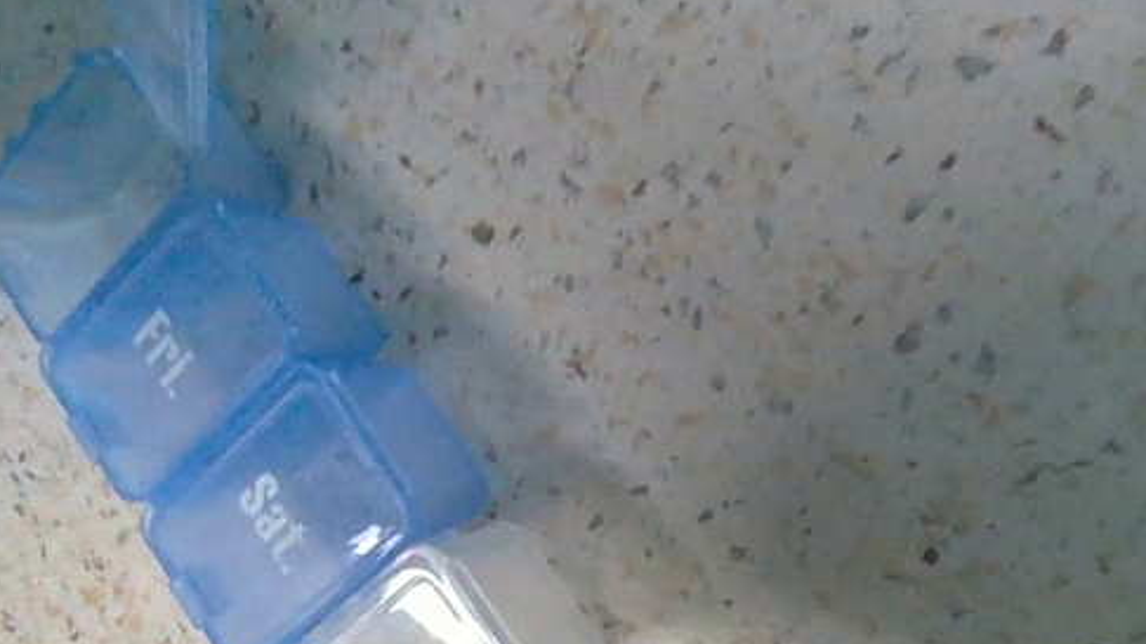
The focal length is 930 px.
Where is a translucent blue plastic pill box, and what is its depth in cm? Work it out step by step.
Pixel: (312, 491)
Edges: (63, 409), (334, 259)
Apparent size = √((334 − 63)² + (409 − 259)²) = 310 px
Physical size ≈ 4.3 cm
Distance = focal length × physical size ÷ apparent size = 930 × 4.3 ÷ 310 = 12.9 cm
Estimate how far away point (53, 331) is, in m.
0.135
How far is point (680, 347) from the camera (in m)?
0.126
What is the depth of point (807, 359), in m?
0.121
